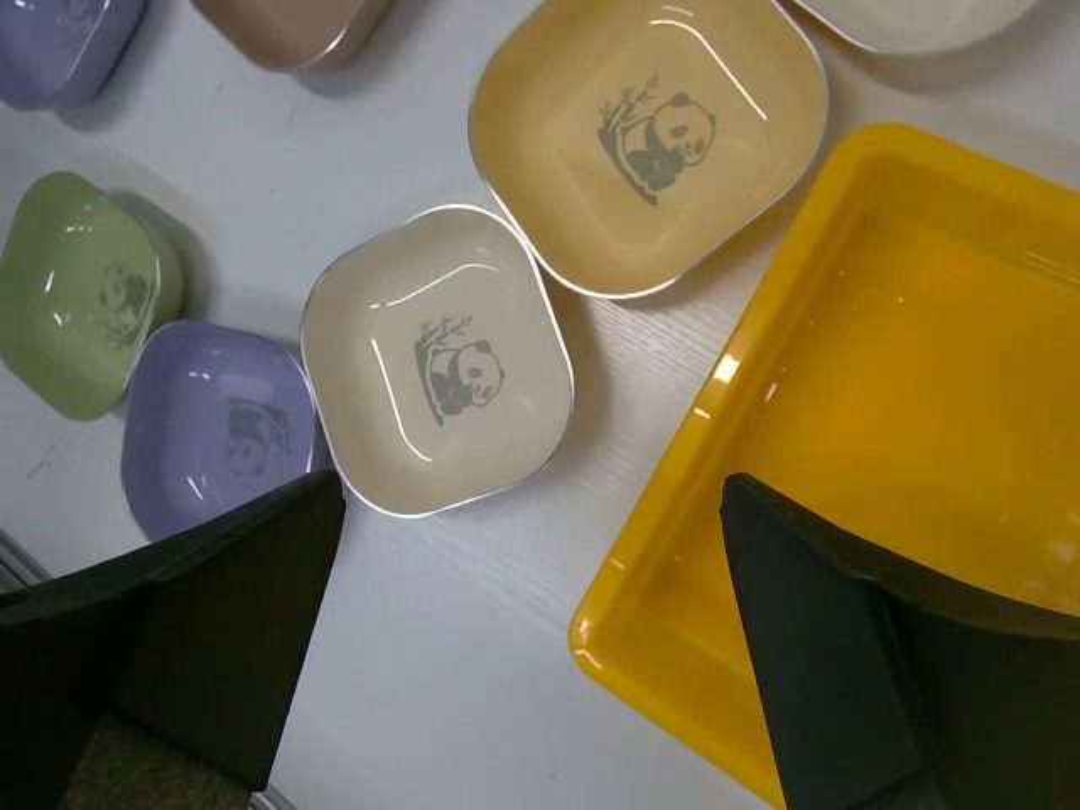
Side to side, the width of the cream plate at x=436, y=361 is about 13.6 centimetres.
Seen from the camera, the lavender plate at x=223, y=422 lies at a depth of 42.3 centimetres.
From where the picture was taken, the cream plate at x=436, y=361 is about 36.8 centimetres away.
